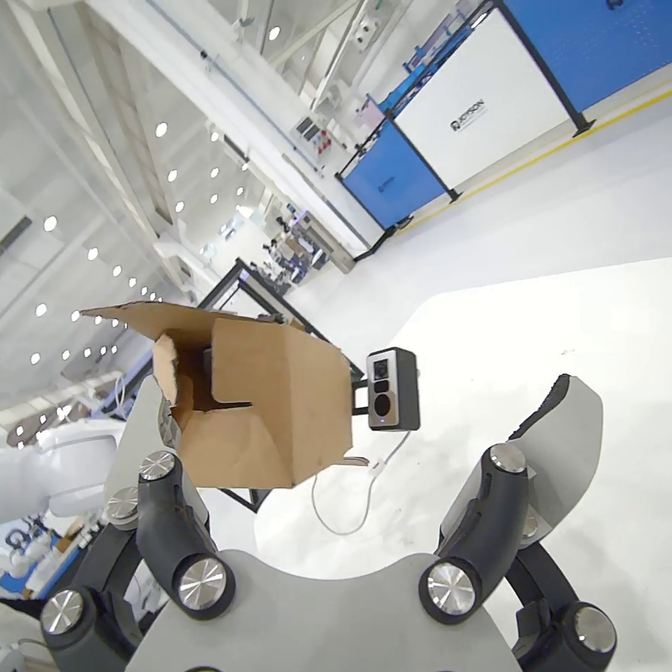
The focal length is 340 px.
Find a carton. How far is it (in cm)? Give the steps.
Location: (255, 402)
Edge pixels: (213, 487), (220, 312)
Size in the image = √((220 − 213)² + (487 − 312)²) = 175 px
True size ≈ 8.7 cm
Distance from the camera = focal length × true size / size in the image = 340 × 8.7 / 175 = 16.9 cm
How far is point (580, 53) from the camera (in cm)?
199.1
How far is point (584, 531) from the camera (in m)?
0.234
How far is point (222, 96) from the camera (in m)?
2.973
